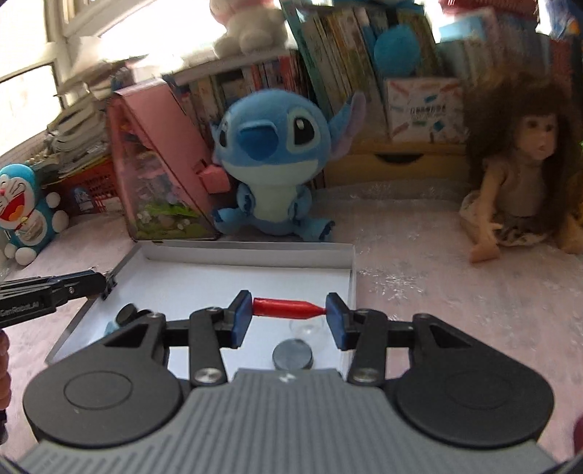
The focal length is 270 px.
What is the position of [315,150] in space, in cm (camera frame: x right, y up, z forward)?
(3.2, 9.4, 30.5)

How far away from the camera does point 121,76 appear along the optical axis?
0.36 meters

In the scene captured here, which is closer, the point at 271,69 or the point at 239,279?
the point at 239,279

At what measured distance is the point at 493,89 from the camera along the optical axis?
0.668ft

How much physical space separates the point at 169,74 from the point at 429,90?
0.42 metres

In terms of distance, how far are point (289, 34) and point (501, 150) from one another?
38.7cm

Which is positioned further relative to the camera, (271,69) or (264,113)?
(271,69)

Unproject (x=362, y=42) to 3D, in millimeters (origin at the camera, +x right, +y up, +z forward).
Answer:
(116, 299, 340)

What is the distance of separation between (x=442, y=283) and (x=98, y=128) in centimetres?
60.6

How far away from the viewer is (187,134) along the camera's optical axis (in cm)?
38.1

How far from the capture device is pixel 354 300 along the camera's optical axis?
23.8 cm

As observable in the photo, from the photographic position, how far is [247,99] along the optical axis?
0.986ft

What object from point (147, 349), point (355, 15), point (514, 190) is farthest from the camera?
point (355, 15)

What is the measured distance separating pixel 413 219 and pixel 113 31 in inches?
35.25

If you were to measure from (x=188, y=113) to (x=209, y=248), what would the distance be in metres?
0.24

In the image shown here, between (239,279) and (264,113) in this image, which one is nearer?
(264,113)

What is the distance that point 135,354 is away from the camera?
0.192ft

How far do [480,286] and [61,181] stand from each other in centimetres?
82.9

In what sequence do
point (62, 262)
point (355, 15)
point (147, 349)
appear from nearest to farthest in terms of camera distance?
point (147, 349)
point (355, 15)
point (62, 262)

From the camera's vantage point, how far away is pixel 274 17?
0.35 m

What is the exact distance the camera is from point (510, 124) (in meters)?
0.21

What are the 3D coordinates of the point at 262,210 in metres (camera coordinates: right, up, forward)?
(-0.033, 0.028, 0.342)

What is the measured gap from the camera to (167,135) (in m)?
0.34
